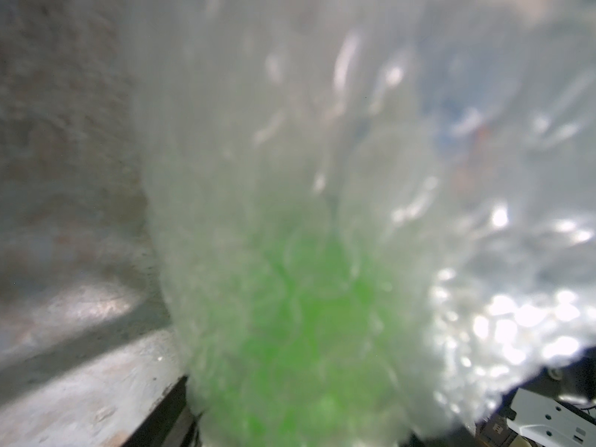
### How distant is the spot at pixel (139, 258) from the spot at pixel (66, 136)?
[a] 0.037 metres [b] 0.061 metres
[a] 0.037 metres

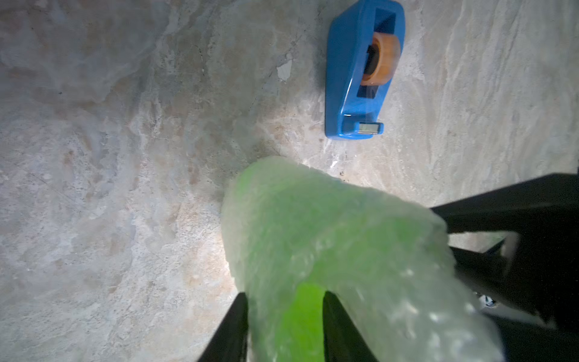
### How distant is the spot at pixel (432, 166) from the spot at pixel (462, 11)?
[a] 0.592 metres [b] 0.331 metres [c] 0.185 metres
[c] 0.185 metres

